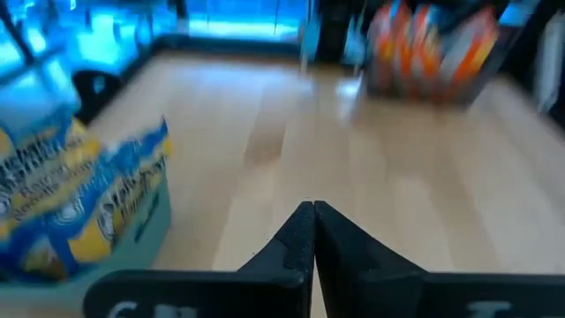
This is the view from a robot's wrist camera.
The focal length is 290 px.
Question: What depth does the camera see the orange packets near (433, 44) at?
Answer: Depth: 45.1 cm.

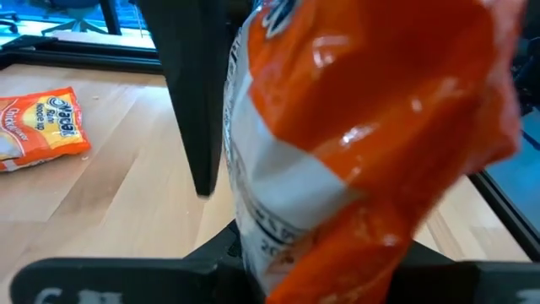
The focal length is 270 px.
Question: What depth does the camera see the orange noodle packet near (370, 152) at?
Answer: Depth: 4.9 cm.

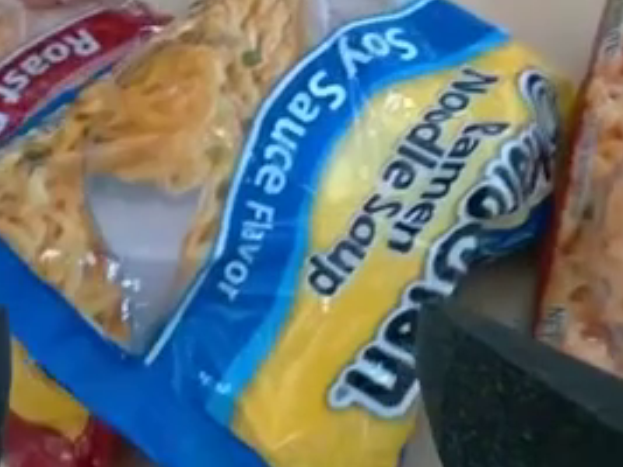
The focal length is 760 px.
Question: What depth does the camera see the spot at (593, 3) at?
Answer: Depth: 23.1 cm.

